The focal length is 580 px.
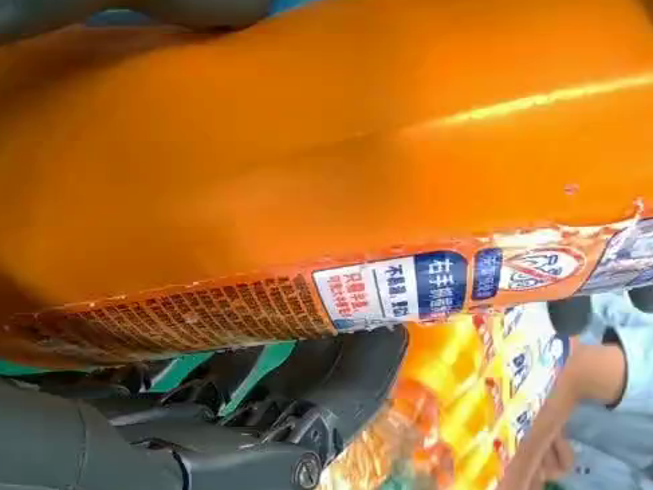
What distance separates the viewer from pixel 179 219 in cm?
10.0

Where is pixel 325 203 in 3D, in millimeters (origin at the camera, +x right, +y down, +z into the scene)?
(-1, -7, 98)

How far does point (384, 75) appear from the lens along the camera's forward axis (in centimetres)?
9.6

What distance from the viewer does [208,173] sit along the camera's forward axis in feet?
0.324

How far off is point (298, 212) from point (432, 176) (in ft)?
0.074

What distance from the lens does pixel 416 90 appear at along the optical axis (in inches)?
3.72

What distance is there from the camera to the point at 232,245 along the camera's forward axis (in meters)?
0.101

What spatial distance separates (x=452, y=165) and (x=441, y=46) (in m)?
0.019

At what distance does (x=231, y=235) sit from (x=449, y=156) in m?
0.038

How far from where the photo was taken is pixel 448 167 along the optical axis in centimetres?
9.5

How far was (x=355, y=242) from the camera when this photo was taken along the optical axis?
0.101 m

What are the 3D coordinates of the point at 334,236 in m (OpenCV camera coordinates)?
(0.001, -0.001, 0.101)

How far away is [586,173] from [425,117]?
2.7 centimetres

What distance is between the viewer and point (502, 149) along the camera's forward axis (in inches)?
3.74

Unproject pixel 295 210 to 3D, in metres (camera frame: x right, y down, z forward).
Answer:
(-0.005, -0.006, 0.098)

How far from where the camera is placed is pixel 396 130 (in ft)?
0.307
